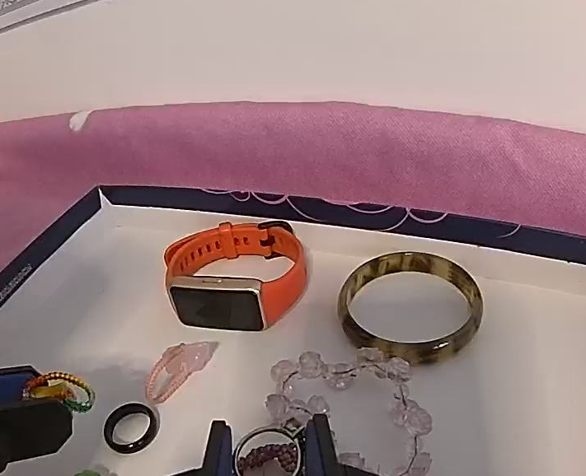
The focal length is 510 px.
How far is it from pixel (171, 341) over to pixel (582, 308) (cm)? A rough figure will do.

18

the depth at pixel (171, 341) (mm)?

217

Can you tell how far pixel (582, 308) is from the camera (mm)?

196

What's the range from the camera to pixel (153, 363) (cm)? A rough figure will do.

21

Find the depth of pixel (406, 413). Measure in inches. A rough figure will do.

7

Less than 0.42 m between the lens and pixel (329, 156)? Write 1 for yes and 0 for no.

1

